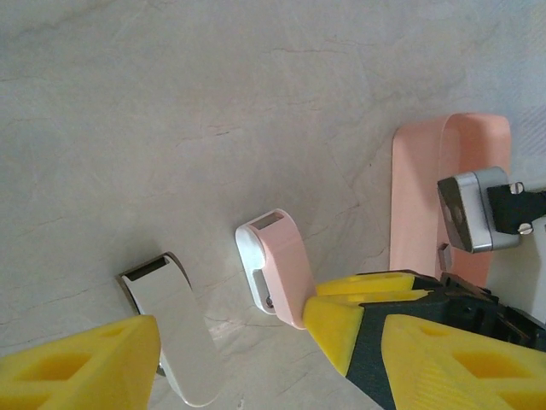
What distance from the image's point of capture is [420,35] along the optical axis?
0.284 metres

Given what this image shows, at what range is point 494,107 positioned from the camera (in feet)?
1.273

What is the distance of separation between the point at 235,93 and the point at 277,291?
0.111m

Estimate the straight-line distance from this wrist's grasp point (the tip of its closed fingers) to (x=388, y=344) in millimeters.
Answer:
32

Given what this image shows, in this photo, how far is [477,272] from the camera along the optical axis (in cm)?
33.9

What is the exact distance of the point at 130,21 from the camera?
15.0 cm

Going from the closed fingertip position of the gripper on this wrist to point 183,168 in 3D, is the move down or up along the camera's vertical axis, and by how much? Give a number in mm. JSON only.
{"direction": "up", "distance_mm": 54}

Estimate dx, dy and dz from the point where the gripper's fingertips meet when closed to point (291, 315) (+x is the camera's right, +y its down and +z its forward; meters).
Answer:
(0.012, 0.024, 0.089)

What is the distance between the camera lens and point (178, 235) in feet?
0.572

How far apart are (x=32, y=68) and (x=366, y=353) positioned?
0.185m

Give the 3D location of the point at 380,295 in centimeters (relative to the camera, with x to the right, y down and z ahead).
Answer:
(5.8, 4.6, 17.3)

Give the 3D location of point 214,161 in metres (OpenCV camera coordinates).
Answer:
(-0.029, -0.024, 0.182)

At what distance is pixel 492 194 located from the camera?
0.157m

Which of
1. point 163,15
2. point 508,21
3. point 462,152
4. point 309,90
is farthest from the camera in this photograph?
point 508,21

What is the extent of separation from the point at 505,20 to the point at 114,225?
1.530 ft

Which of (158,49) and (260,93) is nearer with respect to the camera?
(158,49)

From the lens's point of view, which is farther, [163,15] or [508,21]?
[508,21]

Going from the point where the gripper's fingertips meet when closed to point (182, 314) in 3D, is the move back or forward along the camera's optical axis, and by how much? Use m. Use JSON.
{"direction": "forward", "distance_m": 0.051}

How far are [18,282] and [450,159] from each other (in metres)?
0.352

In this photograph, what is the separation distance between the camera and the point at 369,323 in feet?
0.498

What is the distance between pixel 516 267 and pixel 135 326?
0.556 ft

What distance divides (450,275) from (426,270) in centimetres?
5.3

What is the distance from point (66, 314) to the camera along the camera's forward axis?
14.7 centimetres

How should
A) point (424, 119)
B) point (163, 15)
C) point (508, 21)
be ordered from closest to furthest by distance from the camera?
point (163, 15)
point (424, 119)
point (508, 21)

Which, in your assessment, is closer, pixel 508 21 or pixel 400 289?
pixel 400 289

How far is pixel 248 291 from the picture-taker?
205 millimetres

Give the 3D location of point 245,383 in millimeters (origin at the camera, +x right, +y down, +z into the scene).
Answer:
(-15, 113, 212)
